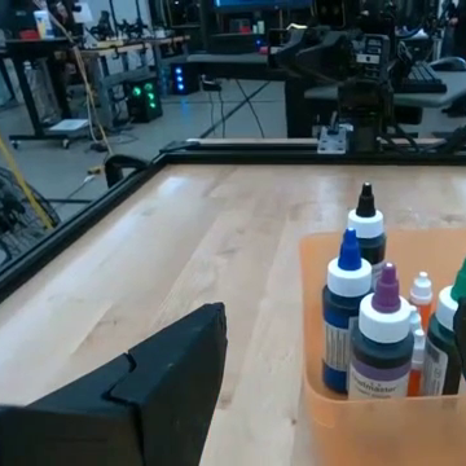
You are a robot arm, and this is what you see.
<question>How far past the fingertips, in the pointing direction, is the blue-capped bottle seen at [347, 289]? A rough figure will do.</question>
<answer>about 0.13 meters</answer>
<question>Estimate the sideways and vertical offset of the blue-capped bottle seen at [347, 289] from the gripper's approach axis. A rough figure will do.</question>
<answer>right: 0.02 meters; down: 0.06 meters</answer>
